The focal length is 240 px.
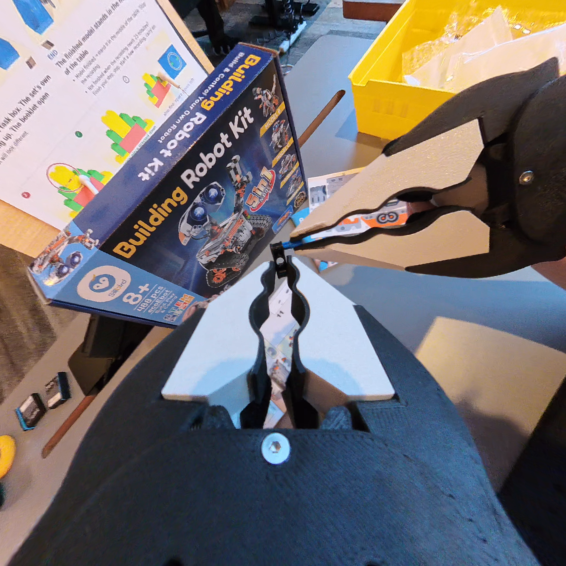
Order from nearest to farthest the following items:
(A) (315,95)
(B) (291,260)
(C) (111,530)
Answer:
(C) (111,530)
(B) (291,260)
(A) (315,95)

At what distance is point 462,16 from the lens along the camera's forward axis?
14.69 inches

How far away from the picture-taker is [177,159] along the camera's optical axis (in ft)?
0.733

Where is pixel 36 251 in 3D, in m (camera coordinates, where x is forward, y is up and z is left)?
(0.269, 0.036, 0.280)

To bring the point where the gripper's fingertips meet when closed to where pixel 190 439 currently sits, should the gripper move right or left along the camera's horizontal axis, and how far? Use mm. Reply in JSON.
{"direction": "left", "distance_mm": 19}

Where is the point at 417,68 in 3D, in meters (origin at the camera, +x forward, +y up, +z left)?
(0.413, 0.373, -0.234)

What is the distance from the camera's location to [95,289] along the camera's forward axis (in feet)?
0.768

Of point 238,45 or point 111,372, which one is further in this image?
point 111,372

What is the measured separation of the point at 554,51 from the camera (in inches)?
11.80

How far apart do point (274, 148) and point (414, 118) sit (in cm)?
23.8

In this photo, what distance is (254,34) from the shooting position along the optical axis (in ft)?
6.456

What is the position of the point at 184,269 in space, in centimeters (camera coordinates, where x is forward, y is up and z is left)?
(30.8, 1.7, 12.8)

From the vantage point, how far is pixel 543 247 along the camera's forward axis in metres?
0.119

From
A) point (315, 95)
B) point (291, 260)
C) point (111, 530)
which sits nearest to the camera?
point (111, 530)

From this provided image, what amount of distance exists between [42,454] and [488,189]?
2.300 ft

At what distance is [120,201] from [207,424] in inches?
9.57

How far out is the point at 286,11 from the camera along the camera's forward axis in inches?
63.54

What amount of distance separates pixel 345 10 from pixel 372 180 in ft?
2.587

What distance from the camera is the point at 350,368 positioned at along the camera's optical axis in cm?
7.1

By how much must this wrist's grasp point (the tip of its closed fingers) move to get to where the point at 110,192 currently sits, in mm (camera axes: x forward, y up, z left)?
(79, 74, 168)

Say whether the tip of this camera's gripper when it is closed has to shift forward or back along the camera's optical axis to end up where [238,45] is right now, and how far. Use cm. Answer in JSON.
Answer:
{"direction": "forward", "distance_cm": 10.0}

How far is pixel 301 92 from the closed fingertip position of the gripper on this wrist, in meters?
0.575

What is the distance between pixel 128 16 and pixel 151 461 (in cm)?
42.3

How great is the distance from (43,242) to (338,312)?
13.77 inches

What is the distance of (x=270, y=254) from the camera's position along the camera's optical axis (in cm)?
42.4

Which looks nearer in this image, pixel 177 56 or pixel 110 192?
pixel 110 192

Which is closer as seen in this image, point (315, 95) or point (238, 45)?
point (238, 45)
